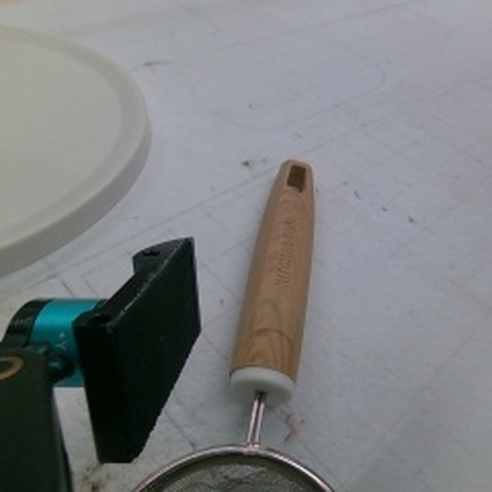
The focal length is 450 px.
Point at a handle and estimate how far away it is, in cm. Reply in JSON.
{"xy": [265, 359], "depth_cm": 13.7}
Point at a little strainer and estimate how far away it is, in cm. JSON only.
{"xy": [234, 466], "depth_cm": 12.6}
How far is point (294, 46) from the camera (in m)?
0.346
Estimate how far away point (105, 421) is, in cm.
6.5
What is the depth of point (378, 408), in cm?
15.3
